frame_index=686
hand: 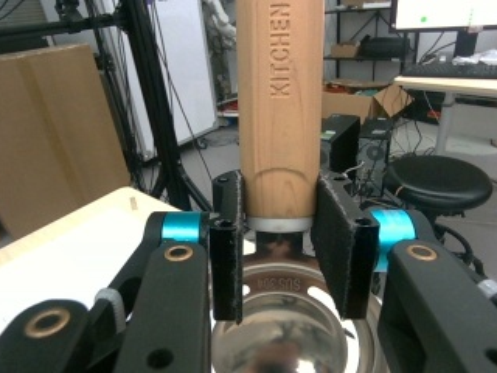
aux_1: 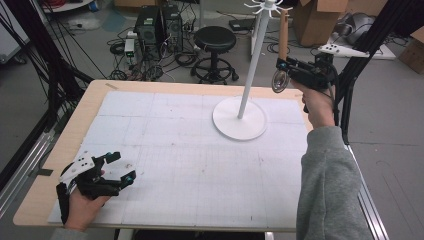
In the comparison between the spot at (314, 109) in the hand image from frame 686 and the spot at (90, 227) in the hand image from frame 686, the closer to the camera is the spot at (314, 109) in the hand image from frame 686.
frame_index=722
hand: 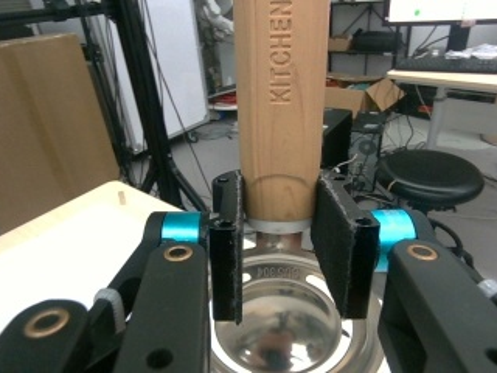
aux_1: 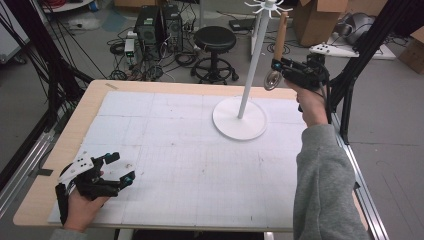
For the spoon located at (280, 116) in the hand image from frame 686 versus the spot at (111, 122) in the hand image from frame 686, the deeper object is the spot at (111, 122) in the hand image from frame 686.
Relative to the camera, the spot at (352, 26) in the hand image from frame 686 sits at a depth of 2.939 m.
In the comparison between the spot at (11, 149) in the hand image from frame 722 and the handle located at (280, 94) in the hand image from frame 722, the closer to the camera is the handle located at (280, 94) in the hand image from frame 722.
